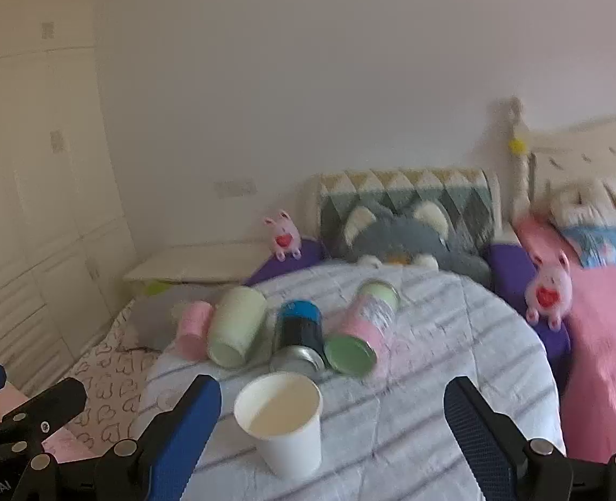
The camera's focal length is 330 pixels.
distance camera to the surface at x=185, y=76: 5 feet
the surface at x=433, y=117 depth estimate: 4 feet
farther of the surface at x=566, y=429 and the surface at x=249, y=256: the surface at x=249, y=256
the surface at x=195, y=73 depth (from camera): 5 feet
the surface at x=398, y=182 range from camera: 4 feet
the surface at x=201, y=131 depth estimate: 5 feet
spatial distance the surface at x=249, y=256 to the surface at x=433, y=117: 3 feet
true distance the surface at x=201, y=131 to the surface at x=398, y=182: 3 feet
